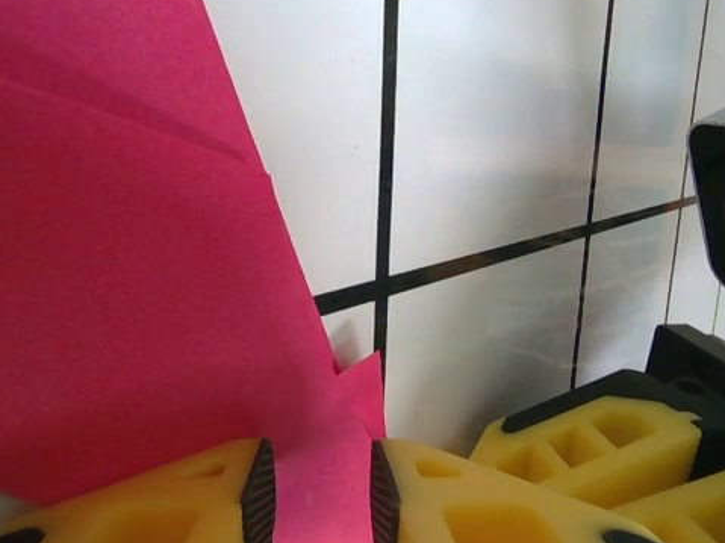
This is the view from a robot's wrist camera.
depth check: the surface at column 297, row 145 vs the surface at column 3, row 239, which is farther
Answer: the surface at column 297, row 145
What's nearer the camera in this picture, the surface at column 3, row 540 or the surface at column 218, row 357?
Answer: the surface at column 3, row 540
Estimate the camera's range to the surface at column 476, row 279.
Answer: 0.142 metres
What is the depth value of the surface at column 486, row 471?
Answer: 0.080 metres
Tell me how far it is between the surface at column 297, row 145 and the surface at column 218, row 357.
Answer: 0.035 metres
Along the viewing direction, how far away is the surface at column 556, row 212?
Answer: 0.169 metres
